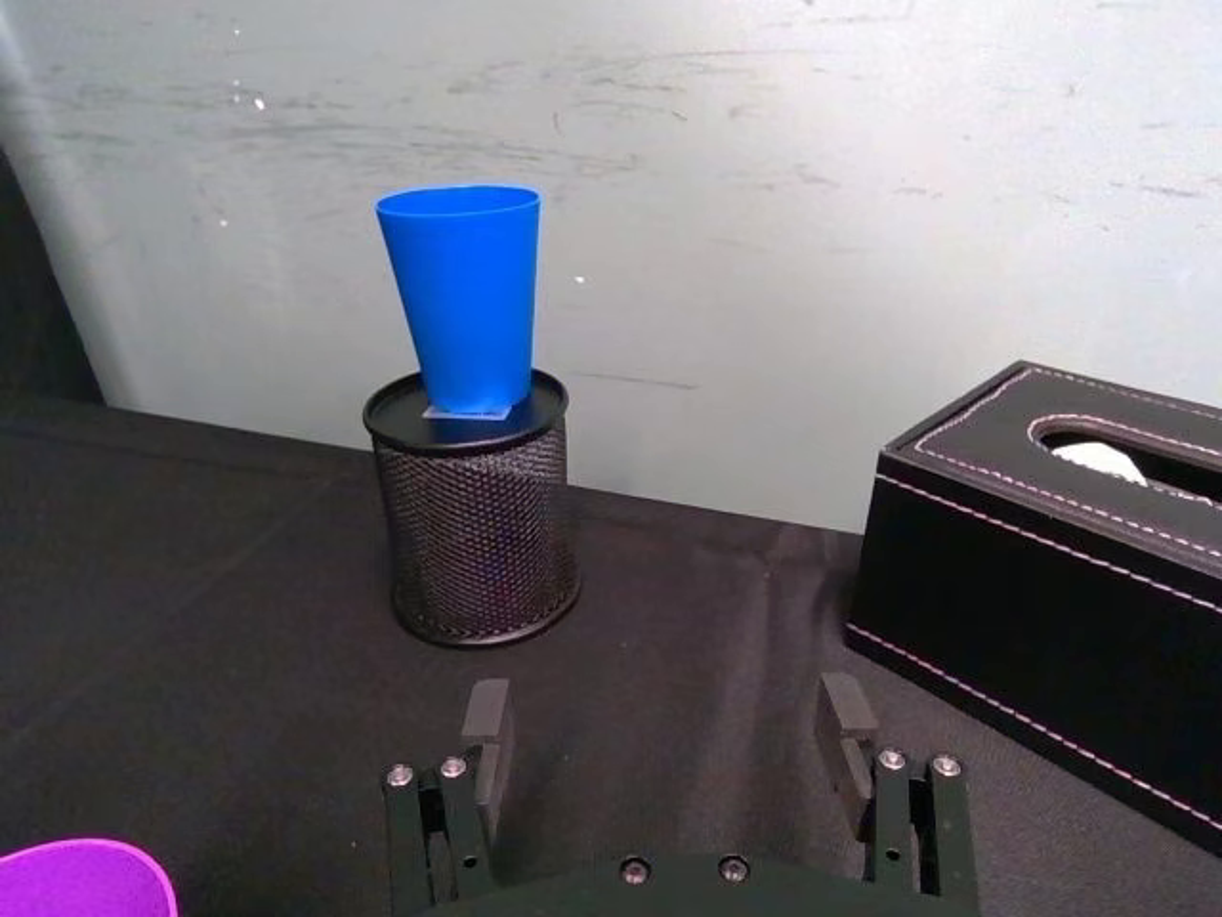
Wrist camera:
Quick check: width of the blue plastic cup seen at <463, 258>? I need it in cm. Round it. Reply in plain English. About 5 cm.
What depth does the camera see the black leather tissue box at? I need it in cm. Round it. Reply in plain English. Roughly 24 cm.
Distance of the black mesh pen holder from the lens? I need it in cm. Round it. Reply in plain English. It's roughly 29 cm from the lens.
